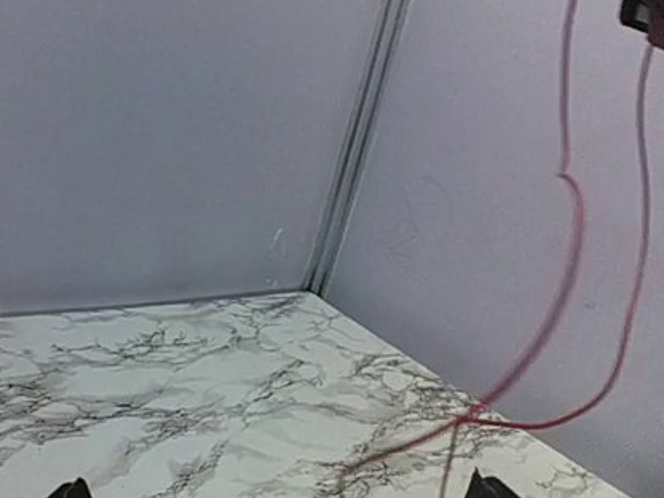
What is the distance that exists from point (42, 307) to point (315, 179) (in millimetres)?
466

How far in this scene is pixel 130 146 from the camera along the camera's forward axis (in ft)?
2.023

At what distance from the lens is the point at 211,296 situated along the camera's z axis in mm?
812

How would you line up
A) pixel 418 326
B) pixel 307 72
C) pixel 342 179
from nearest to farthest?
pixel 307 72
pixel 418 326
pixel 342 179

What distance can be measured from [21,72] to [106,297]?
31.9cm

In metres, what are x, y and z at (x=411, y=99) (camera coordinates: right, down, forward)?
(0.129, -0.237, 0.837)

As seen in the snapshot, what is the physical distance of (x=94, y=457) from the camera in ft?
1.321

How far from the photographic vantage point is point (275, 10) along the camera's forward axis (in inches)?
26.97

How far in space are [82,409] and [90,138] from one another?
1.022 feet

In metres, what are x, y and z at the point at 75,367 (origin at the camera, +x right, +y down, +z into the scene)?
(-0.265, 0.127, 0.510)

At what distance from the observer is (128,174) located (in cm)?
63.1

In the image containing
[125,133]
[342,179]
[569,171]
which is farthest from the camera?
[342,179]

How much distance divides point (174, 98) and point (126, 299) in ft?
0.923

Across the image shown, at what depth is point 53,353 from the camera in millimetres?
520

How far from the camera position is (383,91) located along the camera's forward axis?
87.0cm

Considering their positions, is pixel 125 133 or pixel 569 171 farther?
pixel 569 171

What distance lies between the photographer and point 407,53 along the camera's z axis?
83.4 centimetres

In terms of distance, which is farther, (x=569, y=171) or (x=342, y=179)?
(x=342, y=179)

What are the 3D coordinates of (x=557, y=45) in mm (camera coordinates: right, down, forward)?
(316, -275, 665)

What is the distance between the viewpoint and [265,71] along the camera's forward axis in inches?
28.13

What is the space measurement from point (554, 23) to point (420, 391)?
532mm

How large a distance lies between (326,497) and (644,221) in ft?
1.621
